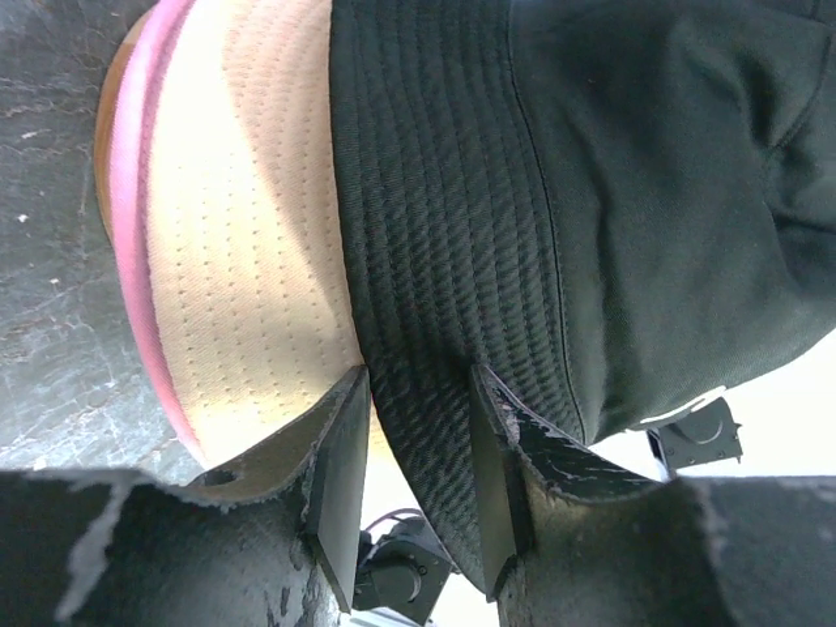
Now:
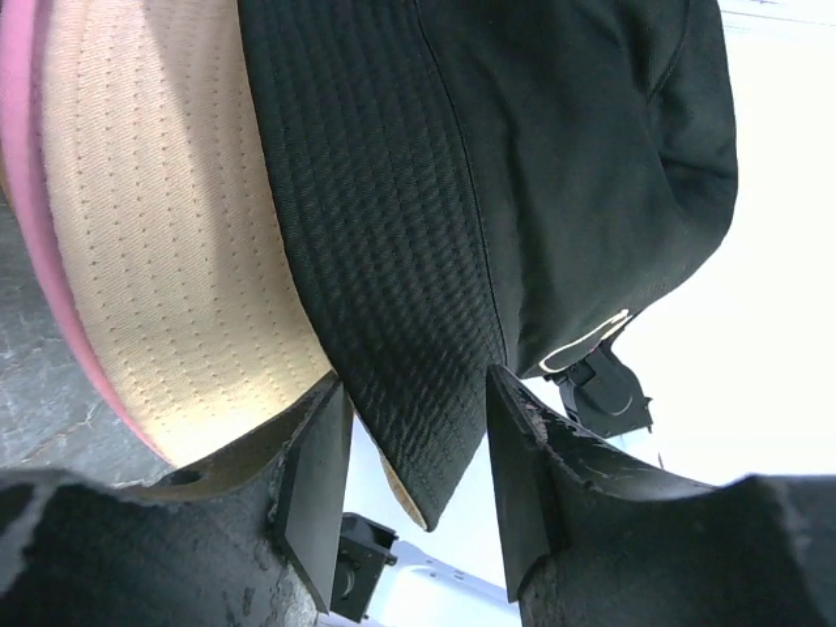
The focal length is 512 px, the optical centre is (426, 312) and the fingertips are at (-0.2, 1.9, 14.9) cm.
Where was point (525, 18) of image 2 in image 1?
[631, 76]
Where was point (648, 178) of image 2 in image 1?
[760, 256]
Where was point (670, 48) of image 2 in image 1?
[801, 102]
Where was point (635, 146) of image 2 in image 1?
[747, 222]
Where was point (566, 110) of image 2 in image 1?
[668, 184]
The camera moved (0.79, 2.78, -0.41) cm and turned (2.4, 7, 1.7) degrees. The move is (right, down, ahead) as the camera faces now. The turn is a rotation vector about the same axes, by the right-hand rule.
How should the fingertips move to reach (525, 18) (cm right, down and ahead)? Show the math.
Match in image 1: (631, 76)
Lens distortion: small
With the camera's turn undone = (631, 76) rotated by (-2.4, -7, -1.7) degrees = (552, 105)
Disparity in y = 105 - 18 = 87 px
Pixels from centre = 105 - 312 = -207 px
Depth = (focal length * move down - pixels from centre * move ahead) / disparity = (512 * 2.78 - (-207) * (-0.41)) / 87 = (1423.36 - 84.87) / 87 = 1338.49 / 87 = 15.4 cm
Right of the camera = (x - centre x) * depth / focal length = (525 - 426) * 15.4 / 512 = 3.0 cm
Down from the camera = (y - centre y) * depth / focal length = (18 - 312) * 15.4 / 512 = -8.8 cm
Offset = (right, down, depth) - fingertips = (3.0, -8.8, 15.4) - (-0.2, 1.9, 14.9) = (3.2, -10.7, 0.5) cm
Would the fingertips close on that exact spot? no
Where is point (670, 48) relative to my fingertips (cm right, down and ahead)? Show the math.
Match in image 1: (801, 102)
Lens distortion: small
With the camera's turn undone = (801, 102) rotated by (-2.4, -7, -1.7) degrees = (702, 132)
Disparity in y = 132 - 48 = 84 px
Pixels from centre = 132 - 312 = -180 px
Depth = (focal length * move down - pixels from centre * move ahead) / disparity = (512 * 2.78 - (-180) * (-0.41)) / 84 = (1423.36 - 73.8) / 84 = 1349.56 / 84 = 16.1 cm
Right of the camera: about 7.8 cm
Down from the camera: about -8.4 cm
Offset = (right, down, depth) - fingertips = (7.8, -8.4, 16.1) - (-0.2, 1.9, 14.9) = (8.0, -10.3, 1.2) cm
Would the fingertips close on that exact spot? no
